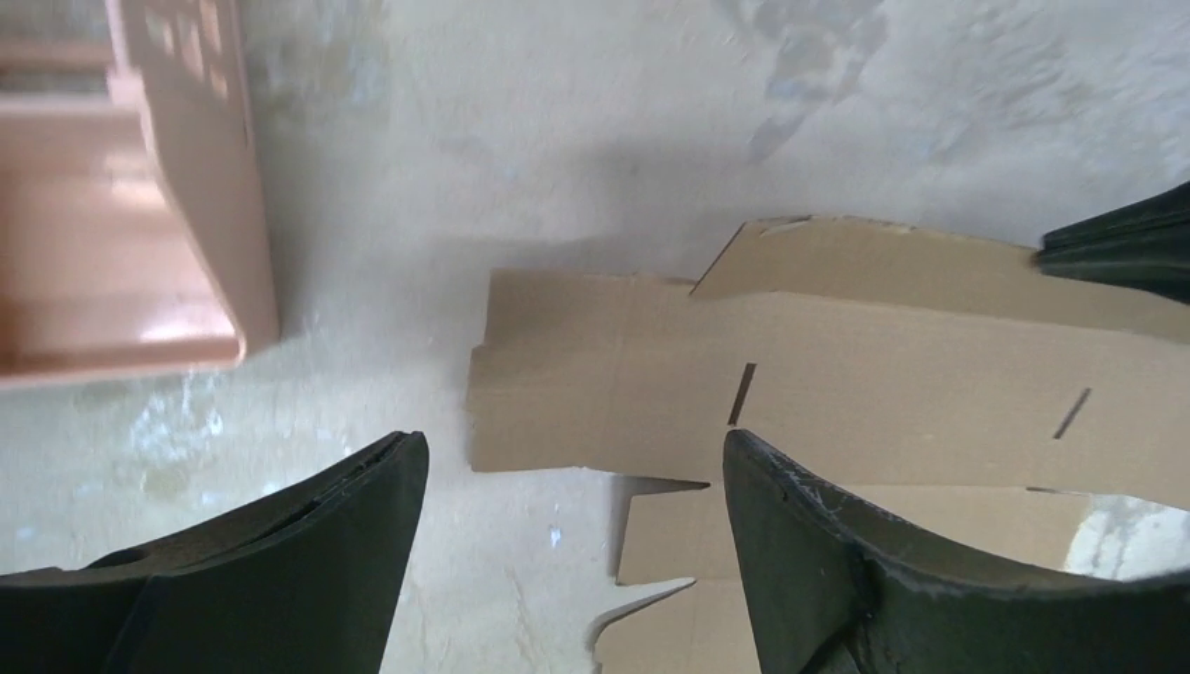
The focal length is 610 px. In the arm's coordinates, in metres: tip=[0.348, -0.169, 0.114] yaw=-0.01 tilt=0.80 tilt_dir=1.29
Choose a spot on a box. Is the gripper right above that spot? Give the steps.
Box: pixel (134, 270)
Going straight down, the gripper lands at: (521, 394)
Offset right in the image: about -0.128 m
Offset up in the image: about 0.044 m
Image right, in the arm's axes = (cos(yaw), sin(yaw)) = (cos(-0.01), sin(-0.01)) = (1.000, -0.010)
Image up, in the arm's axes = (-sin(yaw), cos(yaw)) = (0.010, 1.000)
Move = offset right * image right + offset up * image up = -0.128 * (1.000, -0.010) + 0.044 * (0.010, 1.000) = (-0.128, 0.045) m
Target = tip + move = (0.348, -0.169) + (-0.128, 0.045) = (0.220, -0.124) m
Distance to move = sqrt((-0.128)^2 + 0.045^2) = 0.136 m
Lined up (within 0.02 m)? 0.136 >= 0.02, so no
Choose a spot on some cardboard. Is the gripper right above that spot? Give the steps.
Cardboard: pixel (964, 382)
Going straight down, the gripper lands at: (521, 394)
Offset right in the image: about 0.193 m
Offset up in the image: about 0.001 m
Image right, in the arm's axes = (cos(yaw), sin(yaw)) = (cos(-0.01), sin(-0.01)) = (1.000, -0.010)
Image up, in the arm's axes = (-sin(yaw), cos(yaw)) = (0.010, 1.000)
Move = offset right * image right + offset up * image up = 0.193 * (1.000, -0.010) + 0.001 * (0.010, 1.000) = (0.193, -0.001) m
Target = tip + move = (0.348, -0.169) + (0.193, -0.001) = (0.541, -0.170) m
Distance to move = sqrt(0.193^2 + (-0.001)^2) = 0.193 m
Lined up (within 0.02 m)? 0.193 >= 0.02, so no
